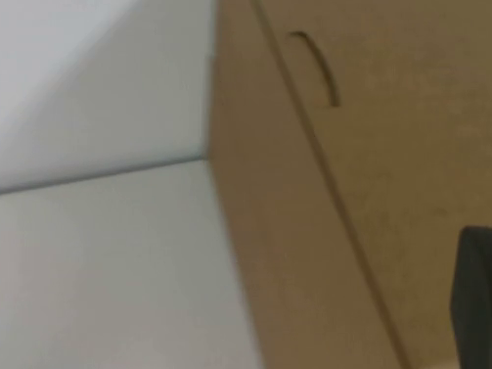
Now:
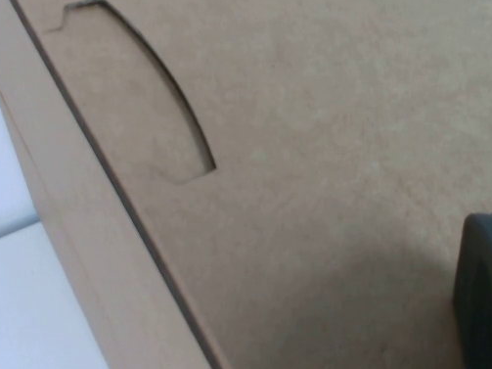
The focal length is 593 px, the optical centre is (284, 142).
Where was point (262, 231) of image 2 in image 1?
[372, 156]
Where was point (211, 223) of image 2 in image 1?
[353, 149]
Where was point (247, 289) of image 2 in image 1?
[363, 173]
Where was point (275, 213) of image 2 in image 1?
[378, 151]
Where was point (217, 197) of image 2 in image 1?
[357, 141]
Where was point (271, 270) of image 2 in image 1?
[373, 169]
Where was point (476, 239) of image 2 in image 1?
on the gripper
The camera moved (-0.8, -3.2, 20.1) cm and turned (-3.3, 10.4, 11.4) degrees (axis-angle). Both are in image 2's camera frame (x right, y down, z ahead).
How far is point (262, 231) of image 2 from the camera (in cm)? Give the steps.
Match in image 1: (372, 156)
Lens distortion: small
Without the rotation = (372, 156) rotated by (3.3, -10.4, -11.4) degrees = (262, 115)
Shift in y = 115 - 231 = -116 px
Pixels from centre = 115 - 142 = -27 px
Depth = (focal length * move down - pixels from centre * move ahead) / shift = (593 * (-3.2) - (-27) * 20.1) / (-116) = (-1897.6 - (-542.7)) / (-116) = -1354.9 / (-116) = 11.7 cm
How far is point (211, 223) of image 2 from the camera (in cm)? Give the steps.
Match in image 1: (353, 149)
Lens distortion: small
Without the rotation = (353, 149) rotated by (3.3, -10.4, -11.4) degrees = (242, 112)
Shift in y = 112 - 223 = -111 px
Pixels from centre = 112 - 142 = -30 px
Depth = (focal length * move down - pixels from centre * move ahead) / shift = (593 * (-3.2) - (-30) * 20.1) / (-111) = (-1897.6 - (-603)) / (-111) = -1294.6 / (-111) = 11.7 cm
